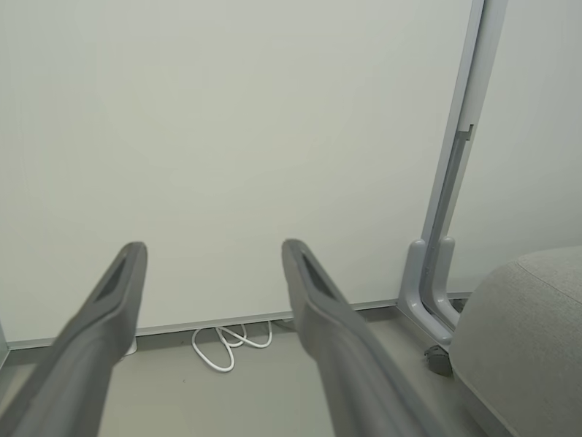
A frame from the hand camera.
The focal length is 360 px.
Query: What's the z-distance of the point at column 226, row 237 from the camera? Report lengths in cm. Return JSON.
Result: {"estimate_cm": 73.4}
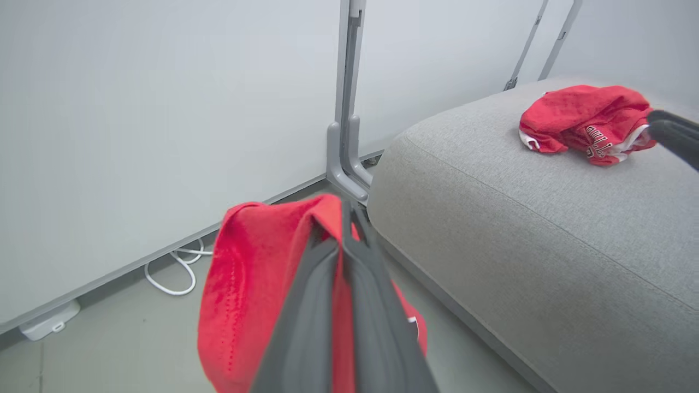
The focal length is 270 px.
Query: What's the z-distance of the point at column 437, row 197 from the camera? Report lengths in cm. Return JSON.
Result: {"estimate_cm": 44.4}
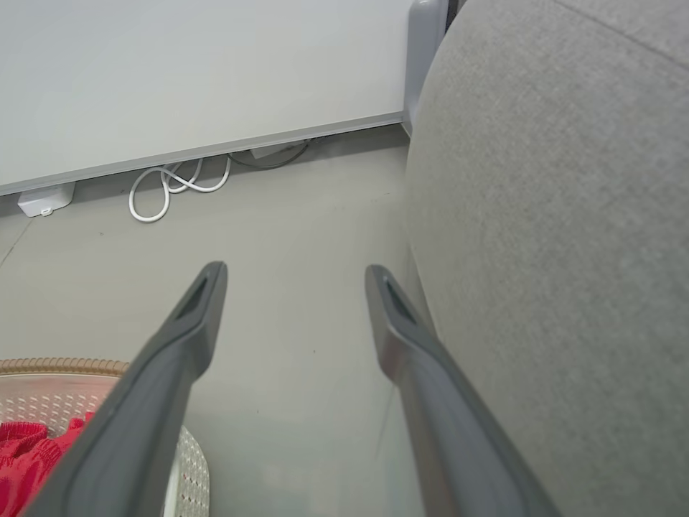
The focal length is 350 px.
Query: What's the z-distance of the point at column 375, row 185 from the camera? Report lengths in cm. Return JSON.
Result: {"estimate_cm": 61.2}
